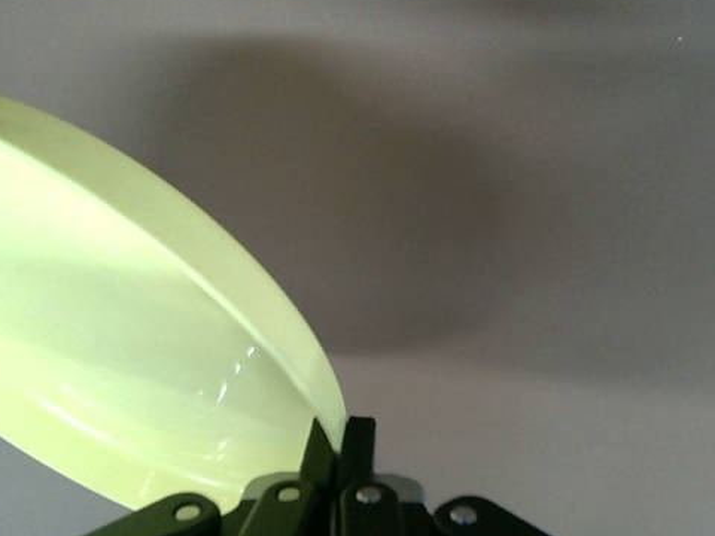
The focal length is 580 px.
[request] Quick check: how far is the spot at pixel (x=18, y=176) from the plate seen at (x=85, y=331)?
[reply] approx. 61 mm
[request] Given the plate seen at (x=85, y=331) and the spot at pixel (x=143, y=445), return the one closer to the camera.
[reply] the plate seen at (x=85, y=331)
[request] I'd like to know which is nearer the camera: the spot at pixel (x=9, y=218) or the spot at pixel (x=505, y=104).
[reply] the spot at pixel (x=9, y=218)
[request] Tell me which of the spot at pixel (x=332, y=432) and the spot at pixel (x=435, y=18) sits nearer to the lens.
[reply] the spot at pixel (x=332, y=432)
